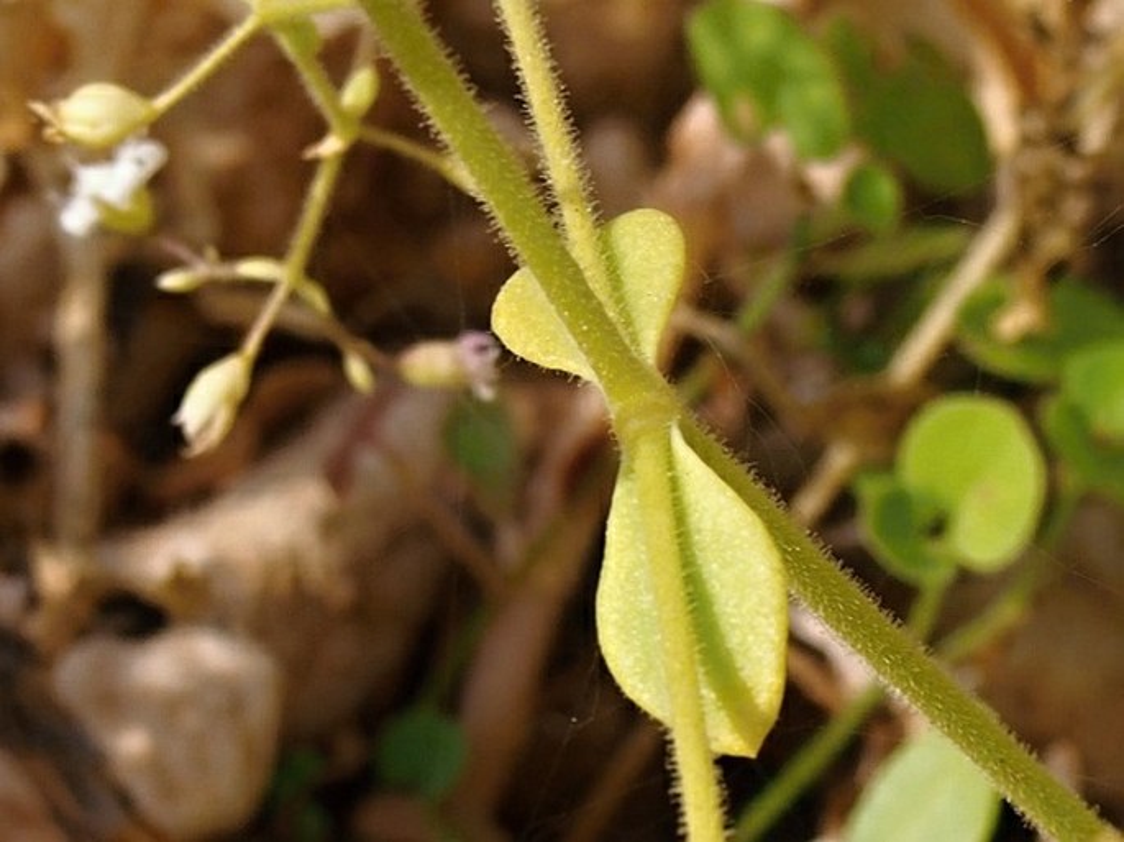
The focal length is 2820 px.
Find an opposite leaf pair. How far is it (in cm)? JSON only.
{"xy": [694, 511], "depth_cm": 11.7}
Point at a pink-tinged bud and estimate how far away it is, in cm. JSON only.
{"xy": [212, 402], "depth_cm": 14.4}
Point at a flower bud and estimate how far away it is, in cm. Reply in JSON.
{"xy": [97, 115], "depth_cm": 13.2}
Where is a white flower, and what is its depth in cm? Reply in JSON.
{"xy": [110, 184], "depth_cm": 15.0}
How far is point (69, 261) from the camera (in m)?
0.201
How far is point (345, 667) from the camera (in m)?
0.198
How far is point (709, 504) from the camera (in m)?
0.116
